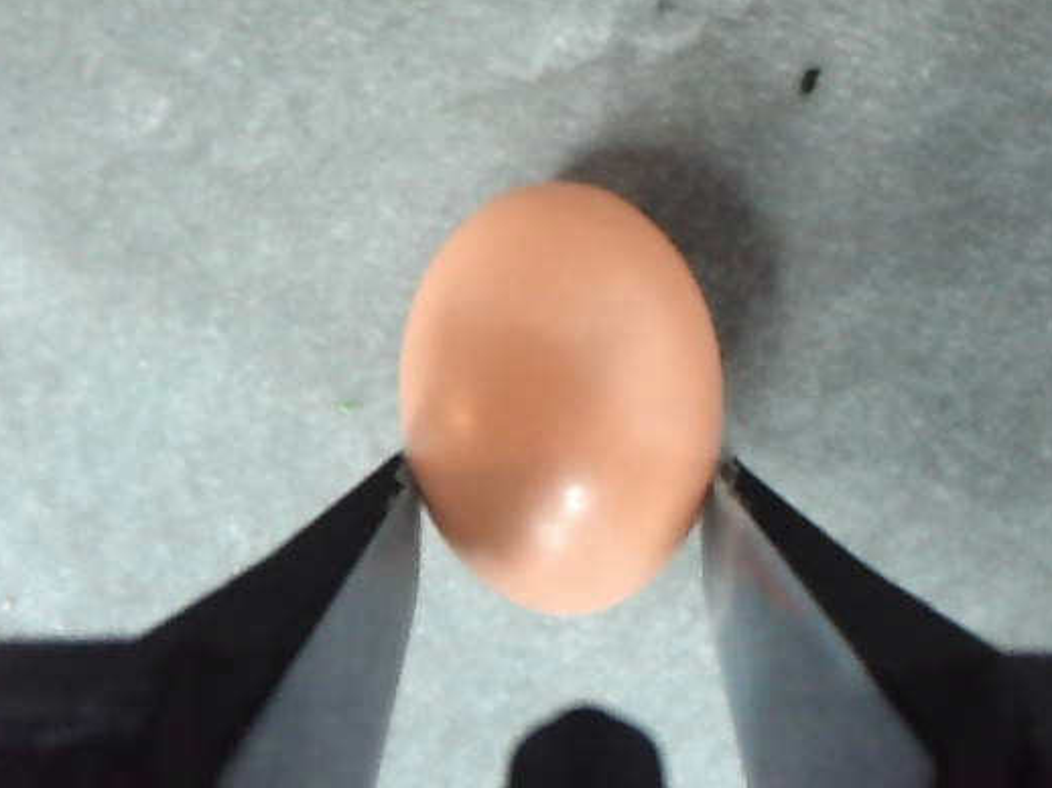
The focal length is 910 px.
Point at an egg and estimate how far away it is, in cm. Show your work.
Position in the image: (561, 356)
Edges: (561, 183), (561, 612)
Apparent size = 612 − 183 = 429 px
Real size ≈ 5.5 cm
Depth = focal length × real size / apparent size = 910 × 5.5 / 429 = 11.7 cm
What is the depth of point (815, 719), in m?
0.09
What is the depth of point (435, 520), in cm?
11.7
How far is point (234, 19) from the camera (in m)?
0.14
